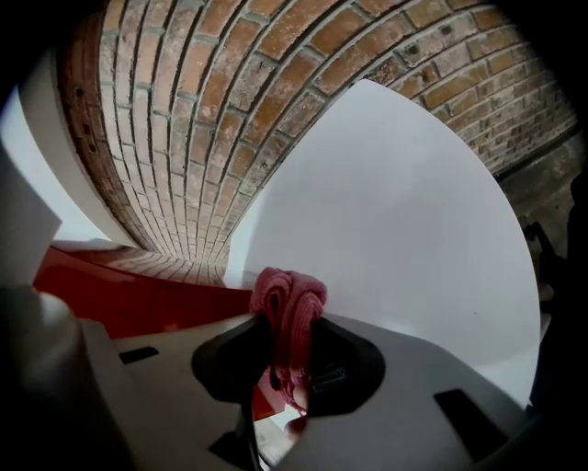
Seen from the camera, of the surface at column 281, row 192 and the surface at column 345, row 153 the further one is the surface at column 281, row 192.
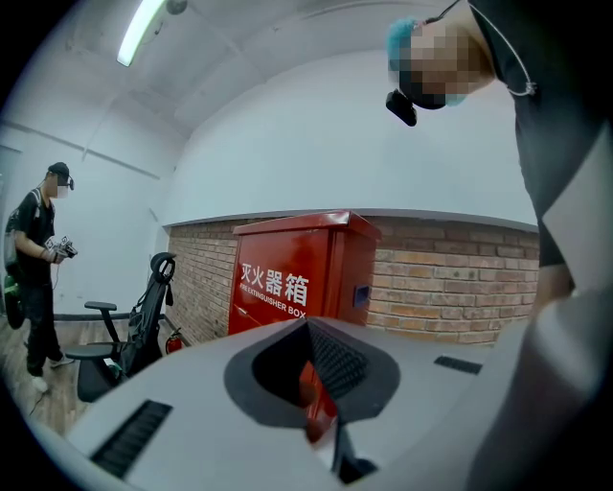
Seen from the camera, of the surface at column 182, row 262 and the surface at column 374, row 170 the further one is the surface at column 182, row 262.
